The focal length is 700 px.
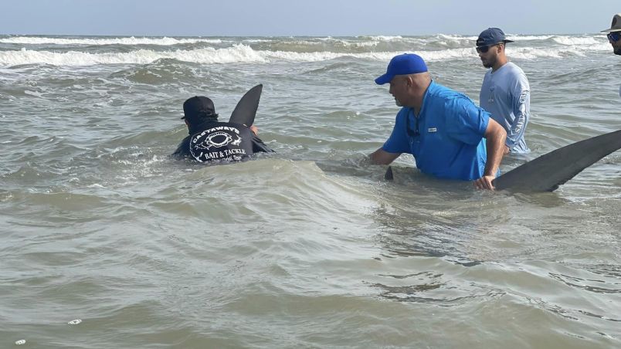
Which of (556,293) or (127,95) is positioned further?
(127,95)

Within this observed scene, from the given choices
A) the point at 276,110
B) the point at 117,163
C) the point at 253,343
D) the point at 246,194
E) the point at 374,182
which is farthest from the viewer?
the point at 276,110

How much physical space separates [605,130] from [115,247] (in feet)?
27.7

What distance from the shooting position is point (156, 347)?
2809 millimetres

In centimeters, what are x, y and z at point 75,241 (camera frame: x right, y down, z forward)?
(-151, 43, 449)

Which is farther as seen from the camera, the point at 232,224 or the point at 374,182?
the point at 374,182

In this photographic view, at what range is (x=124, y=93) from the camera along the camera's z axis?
49.4 ft

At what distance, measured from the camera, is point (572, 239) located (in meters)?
4.60

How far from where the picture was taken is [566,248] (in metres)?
4.35

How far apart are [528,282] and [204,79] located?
1495cm

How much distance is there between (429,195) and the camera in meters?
6.10

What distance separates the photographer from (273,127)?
10.6m

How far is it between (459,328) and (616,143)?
3358 mm

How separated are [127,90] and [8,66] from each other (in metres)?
7.85

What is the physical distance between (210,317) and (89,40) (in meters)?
48.6

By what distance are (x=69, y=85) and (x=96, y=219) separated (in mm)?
12019

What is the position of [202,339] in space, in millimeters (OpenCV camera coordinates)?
(-440, 674, 2863)

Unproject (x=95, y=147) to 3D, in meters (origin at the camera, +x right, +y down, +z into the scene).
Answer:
(-2.80, -0.35, 9.12)

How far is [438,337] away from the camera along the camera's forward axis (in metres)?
2.83

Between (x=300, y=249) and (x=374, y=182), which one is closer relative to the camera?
(x=300, y=249)

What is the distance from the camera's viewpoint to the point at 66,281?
366cm

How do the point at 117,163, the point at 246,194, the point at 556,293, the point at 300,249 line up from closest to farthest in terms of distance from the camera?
the point at 556,293, the point at 300,249, the point at 246,194, the point at 117,163

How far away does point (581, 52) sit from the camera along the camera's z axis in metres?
36.2
